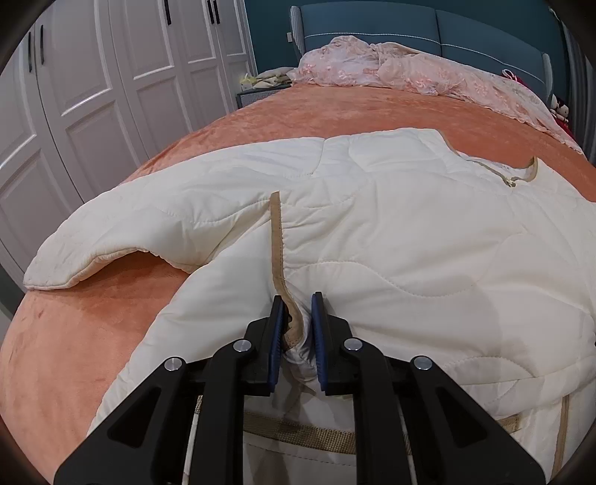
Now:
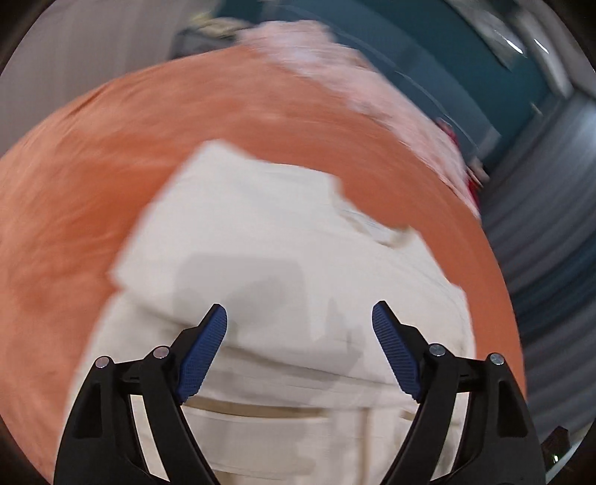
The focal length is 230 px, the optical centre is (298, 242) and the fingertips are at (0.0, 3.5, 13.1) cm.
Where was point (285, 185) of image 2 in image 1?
[389, 142]
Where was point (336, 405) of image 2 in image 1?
[530, 403]
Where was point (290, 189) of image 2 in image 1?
[397, 144]
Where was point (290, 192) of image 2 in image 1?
[398, 146]
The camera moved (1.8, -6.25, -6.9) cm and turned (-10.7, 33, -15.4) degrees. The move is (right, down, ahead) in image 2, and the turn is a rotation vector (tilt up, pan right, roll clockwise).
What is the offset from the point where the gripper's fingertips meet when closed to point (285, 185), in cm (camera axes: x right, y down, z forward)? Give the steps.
Match in image 1: (389, 142)
Lens distortion: noticeable, but triangulation still works here
With the camera's turn undone = (389, 142) rotated by (10.7, -33, 15.4) degrees = (284, 108)
Disparity in y = 108 - 185 = -77 px
Pixels from centre = 108 - 242 = -134 px
Depth = (focal length * move down - pixels from centre * move ahead) / disparity = (230 * (-6.25) - (-134) * (-6.9)) / (-77) = (-1437.5 - 924.6) / (-77) = -2362.1 / (-77) = 30.7 cm
Right of the camera ≈ -1.7 cm
Down from the camera ≈ -7.8 cm
Offset = (right, down, depth) - fingertips = (-1.7, -7.8, 30.7) - (0.0, 3.5, 13.1) = (-1.7, -11.3, 17.6) cm
Between the fingers? no
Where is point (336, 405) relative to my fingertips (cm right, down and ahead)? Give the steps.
Match in image 1: (530, 403)
Lens distortion: too large to triangulate
Depth by eye ≈ 17.4 cm
Right of the camera ≈ 3.5 cm
Down from the camera ≈ 15.3 cm
Offset = (right, down, depth) - fingertips = (3.5, 15.3, 17.4) - (0.0, 3.5, 13.1) = (3.5, 11.8, 4.3) cm
Between the fingers? no
